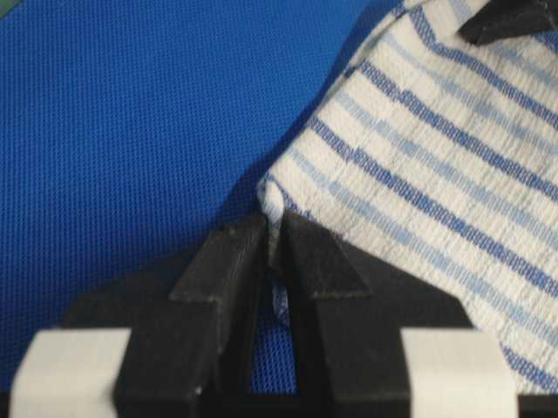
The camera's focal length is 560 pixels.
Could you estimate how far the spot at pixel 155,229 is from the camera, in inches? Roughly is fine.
6 inches

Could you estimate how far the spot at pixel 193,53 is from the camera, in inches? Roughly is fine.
7 inches

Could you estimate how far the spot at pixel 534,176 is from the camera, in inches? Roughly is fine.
7 inches

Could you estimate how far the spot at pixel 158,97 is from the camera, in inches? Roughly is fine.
7 inches

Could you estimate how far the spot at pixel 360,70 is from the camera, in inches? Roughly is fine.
7 inches

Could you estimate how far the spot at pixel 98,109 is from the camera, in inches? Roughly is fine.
7 inches

